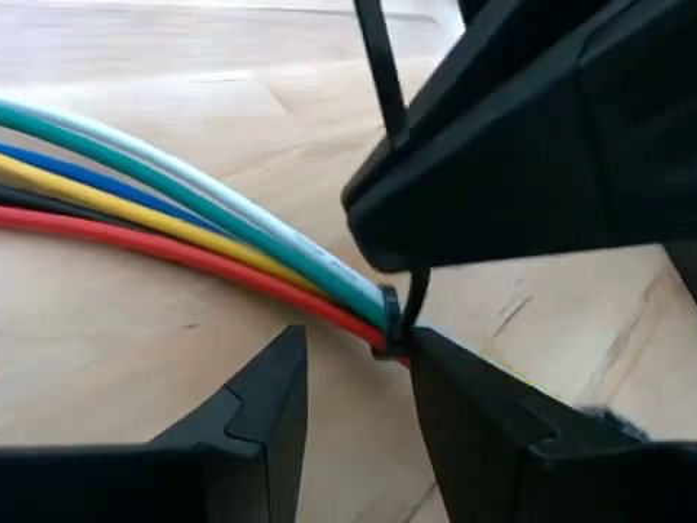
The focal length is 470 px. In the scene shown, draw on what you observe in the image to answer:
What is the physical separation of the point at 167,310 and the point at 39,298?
28mm

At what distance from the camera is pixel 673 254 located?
0.261m

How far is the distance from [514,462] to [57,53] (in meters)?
0.175

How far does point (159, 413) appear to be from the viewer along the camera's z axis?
10.1 cm

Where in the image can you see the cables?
[113, 191]

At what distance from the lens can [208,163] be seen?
15.3 cm

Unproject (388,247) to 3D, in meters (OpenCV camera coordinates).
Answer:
(0.007, -0.002, 0.081)

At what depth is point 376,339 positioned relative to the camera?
126 millimetres

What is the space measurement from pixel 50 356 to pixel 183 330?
0.030 metres

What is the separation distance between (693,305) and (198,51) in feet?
0.900

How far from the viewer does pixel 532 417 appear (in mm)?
65

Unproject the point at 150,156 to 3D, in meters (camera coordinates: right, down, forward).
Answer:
(-0.057, -0.030, 0.132)

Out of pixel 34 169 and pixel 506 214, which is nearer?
pixel 506 214

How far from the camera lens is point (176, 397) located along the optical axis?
0.344ft

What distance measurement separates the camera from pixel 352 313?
0.126 metres

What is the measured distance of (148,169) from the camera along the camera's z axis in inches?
4.98

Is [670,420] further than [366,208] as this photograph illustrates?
Yes

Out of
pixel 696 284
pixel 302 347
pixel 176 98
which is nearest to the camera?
pixel 302 347
